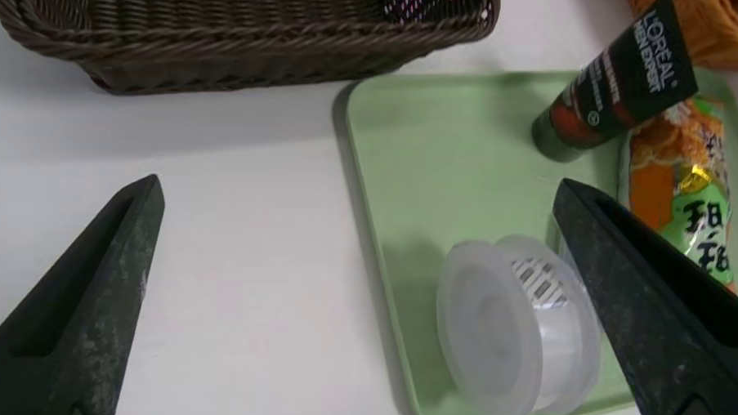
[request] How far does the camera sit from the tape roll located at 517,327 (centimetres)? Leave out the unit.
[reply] 27.9
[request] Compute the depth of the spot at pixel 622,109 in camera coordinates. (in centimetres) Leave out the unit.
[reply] 37.0
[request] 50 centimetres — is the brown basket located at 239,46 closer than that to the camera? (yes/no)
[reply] yes
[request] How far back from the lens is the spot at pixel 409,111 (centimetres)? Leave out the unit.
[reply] 42.5
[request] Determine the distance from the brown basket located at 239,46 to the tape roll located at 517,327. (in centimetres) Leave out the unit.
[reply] 21.3
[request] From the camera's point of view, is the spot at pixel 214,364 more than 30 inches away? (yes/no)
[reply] no
